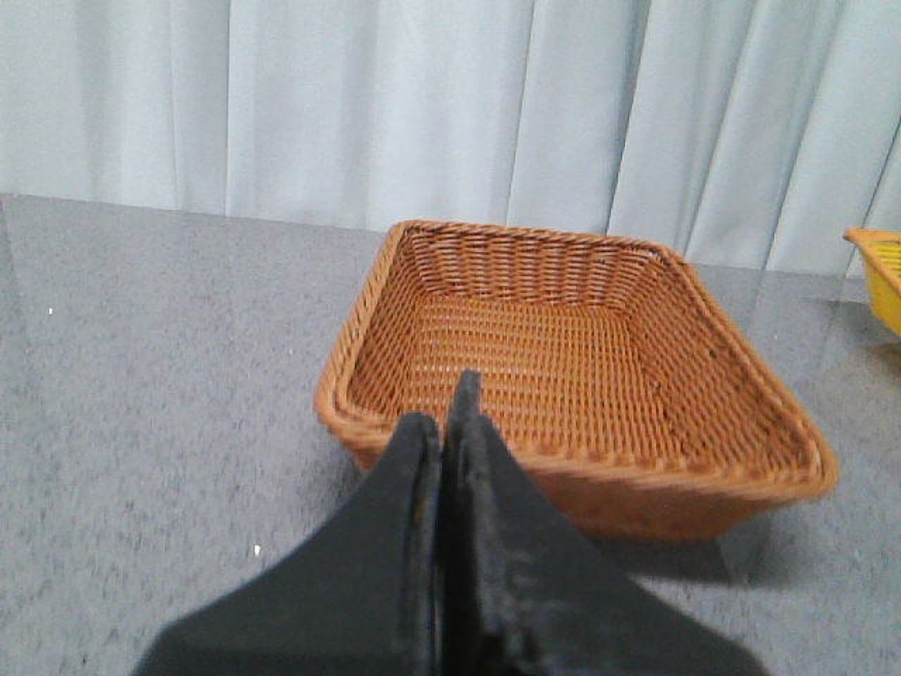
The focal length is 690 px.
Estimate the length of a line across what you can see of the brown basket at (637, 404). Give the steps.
Actual size ≈ 25.8 cm
Edge pixels: (352, 311), (828, 448)
Apparent size = √((828 − 352)² + (448 − 311)²) = 495 px
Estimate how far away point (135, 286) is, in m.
0.583
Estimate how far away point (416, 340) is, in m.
0.510
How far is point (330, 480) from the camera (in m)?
0.369
